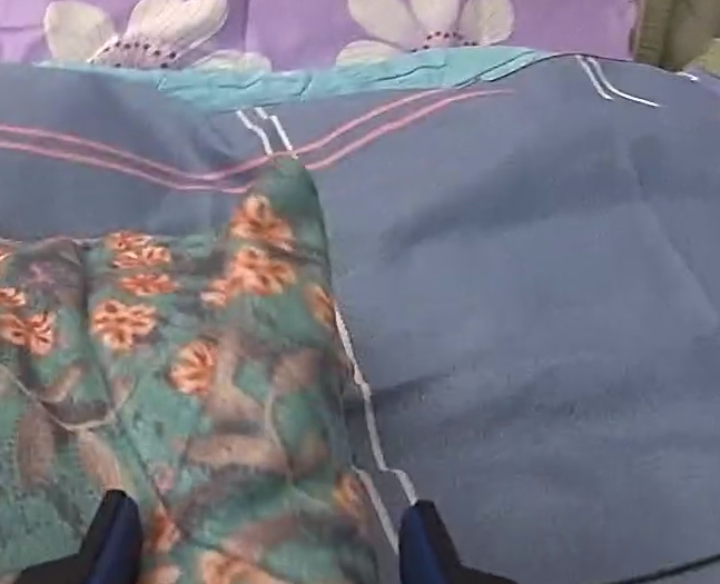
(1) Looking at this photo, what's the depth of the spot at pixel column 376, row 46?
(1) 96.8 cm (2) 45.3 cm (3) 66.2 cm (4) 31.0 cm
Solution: 3
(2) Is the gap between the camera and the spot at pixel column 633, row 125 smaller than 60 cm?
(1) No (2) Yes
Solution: 2
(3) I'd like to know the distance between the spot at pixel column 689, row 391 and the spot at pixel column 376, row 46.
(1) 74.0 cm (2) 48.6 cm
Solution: 2
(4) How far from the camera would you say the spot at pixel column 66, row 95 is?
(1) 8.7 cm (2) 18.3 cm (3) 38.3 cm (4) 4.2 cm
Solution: 3
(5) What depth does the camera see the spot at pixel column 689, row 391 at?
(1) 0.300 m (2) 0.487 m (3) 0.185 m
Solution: 1
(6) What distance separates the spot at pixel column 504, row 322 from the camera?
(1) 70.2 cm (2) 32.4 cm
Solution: 2
